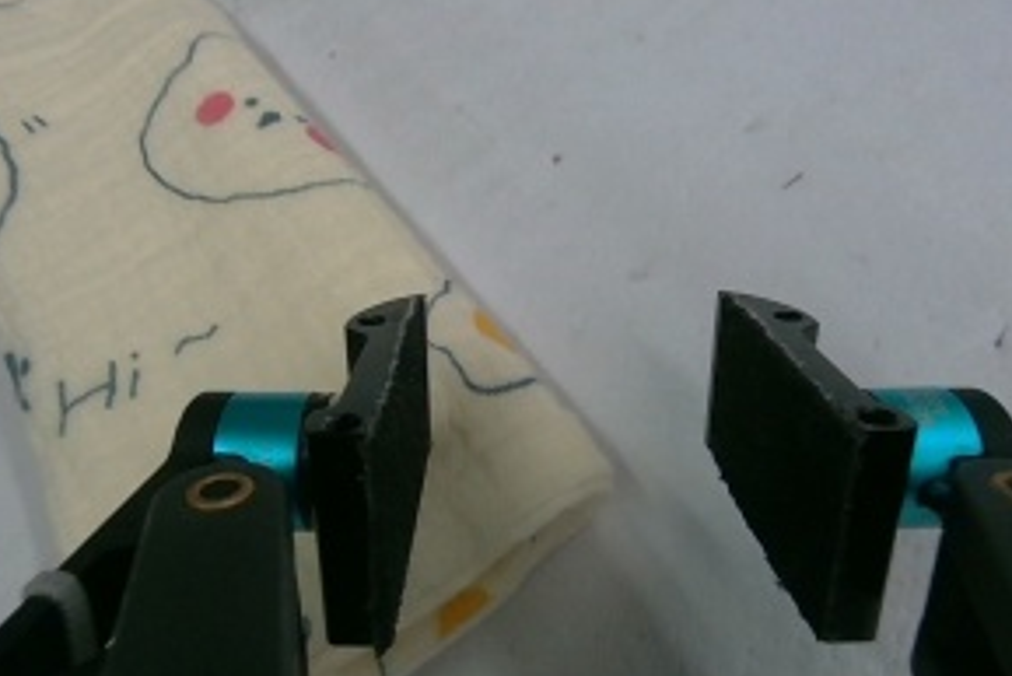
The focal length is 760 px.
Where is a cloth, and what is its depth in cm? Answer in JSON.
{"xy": [180, 239], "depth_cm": 13.8}
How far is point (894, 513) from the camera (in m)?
0.069
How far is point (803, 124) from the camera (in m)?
0.139
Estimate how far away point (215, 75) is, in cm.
16.4
